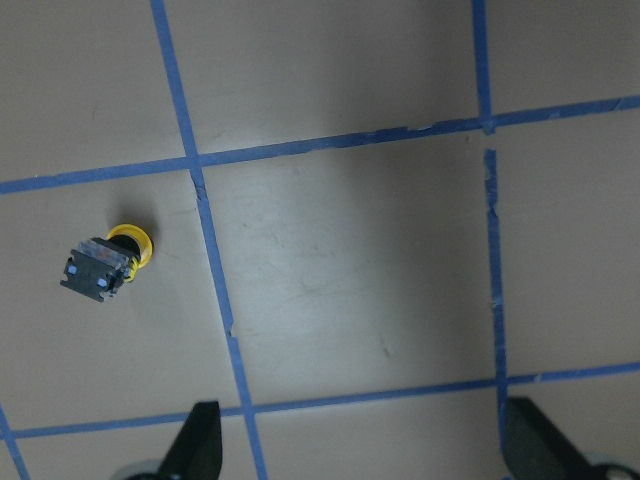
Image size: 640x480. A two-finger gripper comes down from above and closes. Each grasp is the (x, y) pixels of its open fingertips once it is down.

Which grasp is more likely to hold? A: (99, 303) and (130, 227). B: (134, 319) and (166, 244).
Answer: A

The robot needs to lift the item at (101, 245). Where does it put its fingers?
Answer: [[91, 304], [135, 224]]

